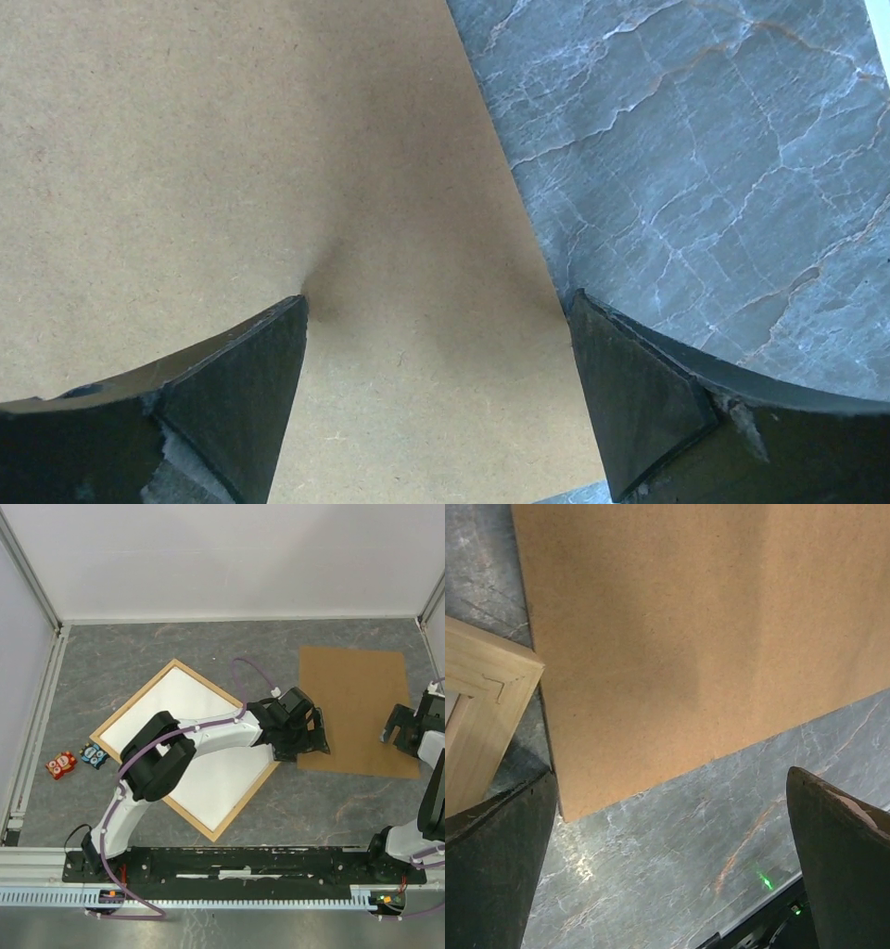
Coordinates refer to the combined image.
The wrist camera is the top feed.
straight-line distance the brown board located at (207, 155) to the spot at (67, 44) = 2.0 in
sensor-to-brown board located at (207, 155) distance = 5.7 in
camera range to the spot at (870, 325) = 6.0 in
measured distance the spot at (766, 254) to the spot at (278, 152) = 6.3 in
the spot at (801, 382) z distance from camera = 6.2 in
